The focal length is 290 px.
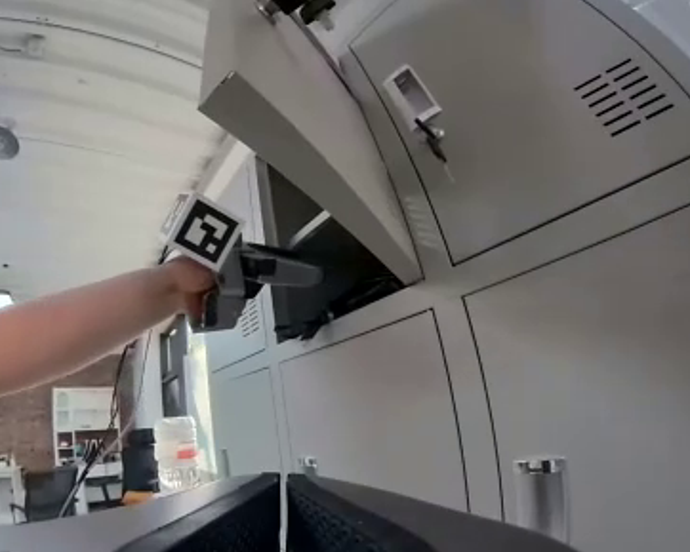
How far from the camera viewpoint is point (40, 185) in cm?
132.2

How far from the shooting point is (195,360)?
2.604m

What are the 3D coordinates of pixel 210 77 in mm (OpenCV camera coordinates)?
(-48, -79, 96)

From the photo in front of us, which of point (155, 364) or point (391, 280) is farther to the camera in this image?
point (155, 364)

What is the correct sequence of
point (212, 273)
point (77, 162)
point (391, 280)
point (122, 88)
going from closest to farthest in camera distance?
point (212, 273), point (391, 280), point (122, 88), point (77, 162)

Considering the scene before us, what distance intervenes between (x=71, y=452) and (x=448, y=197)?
4.669 m

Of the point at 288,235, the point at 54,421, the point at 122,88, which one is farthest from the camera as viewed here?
the point at 54,421

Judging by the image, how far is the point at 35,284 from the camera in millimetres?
2056

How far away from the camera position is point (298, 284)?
0.356 m

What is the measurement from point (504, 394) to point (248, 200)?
0.565 meters

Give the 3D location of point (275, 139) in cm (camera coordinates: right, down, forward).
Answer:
(-2.7, -5.8, 11.6)

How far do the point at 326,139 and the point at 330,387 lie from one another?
0.293 metres

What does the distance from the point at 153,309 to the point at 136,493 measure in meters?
2.863

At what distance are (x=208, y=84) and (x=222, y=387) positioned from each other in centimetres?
60.4

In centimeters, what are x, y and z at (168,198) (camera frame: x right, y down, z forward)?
(-129.6, -62.9, 193.6)

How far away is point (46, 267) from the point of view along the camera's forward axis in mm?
1953

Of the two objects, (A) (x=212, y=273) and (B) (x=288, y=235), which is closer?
(A) (x=212, y=273)

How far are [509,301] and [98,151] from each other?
2144 millimetres

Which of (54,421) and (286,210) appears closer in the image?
(286,210)

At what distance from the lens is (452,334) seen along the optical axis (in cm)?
26.2

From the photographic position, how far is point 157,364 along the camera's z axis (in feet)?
10.615

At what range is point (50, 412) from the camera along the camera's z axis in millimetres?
2293

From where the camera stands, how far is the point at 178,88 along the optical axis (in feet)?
4.210
